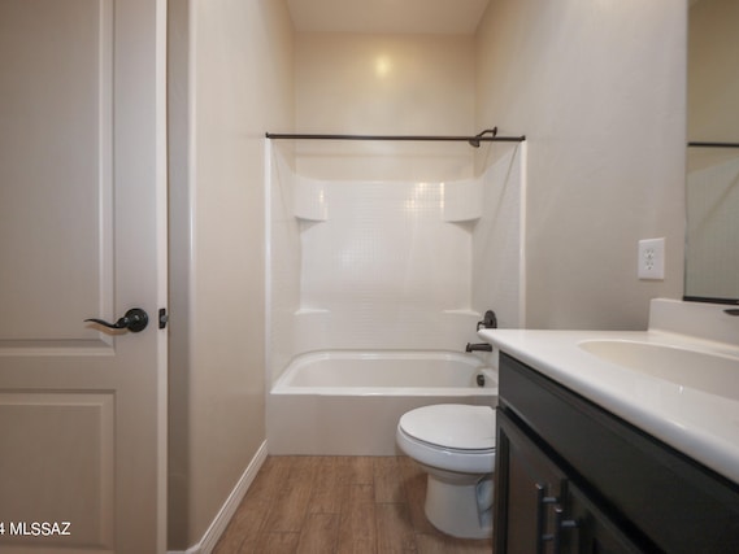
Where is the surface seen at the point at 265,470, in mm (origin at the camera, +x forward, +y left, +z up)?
(1742, 540, -1006)

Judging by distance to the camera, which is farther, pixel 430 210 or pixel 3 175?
pixel 430 210

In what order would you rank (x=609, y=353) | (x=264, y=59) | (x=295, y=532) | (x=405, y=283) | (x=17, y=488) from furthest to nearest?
(x=405, y=283) → (x=264, y=59) → (x=295, y=532) → (x=17, y=488) → (x=609, y=353)

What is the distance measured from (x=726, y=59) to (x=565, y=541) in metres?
1.11

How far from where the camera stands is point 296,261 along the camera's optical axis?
99.0 inches

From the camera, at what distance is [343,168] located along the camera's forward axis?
2676mm

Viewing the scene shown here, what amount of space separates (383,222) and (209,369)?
177cm

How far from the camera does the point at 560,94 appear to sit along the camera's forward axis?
4.55ft

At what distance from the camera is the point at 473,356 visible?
2.40 metres

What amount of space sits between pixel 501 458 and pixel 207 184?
4.19 feet

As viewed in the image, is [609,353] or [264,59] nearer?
[609,353]

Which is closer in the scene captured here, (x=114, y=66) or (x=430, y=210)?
(x=114, y=66)

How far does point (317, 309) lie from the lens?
8.66 ft

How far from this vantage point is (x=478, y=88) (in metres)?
2.53

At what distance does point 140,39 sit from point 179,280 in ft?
2.30

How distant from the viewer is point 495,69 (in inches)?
85.3

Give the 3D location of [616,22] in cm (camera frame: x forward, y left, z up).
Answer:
(107, -80, 82)

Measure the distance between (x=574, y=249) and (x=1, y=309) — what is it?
192 centimetres

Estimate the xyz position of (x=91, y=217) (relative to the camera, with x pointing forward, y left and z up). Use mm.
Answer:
(970, 801, 172)

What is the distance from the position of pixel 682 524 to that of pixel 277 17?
2.78m

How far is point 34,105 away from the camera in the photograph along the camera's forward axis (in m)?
0.97

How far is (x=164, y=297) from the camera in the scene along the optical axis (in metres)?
1.02

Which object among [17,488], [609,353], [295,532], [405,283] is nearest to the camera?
[609,353]
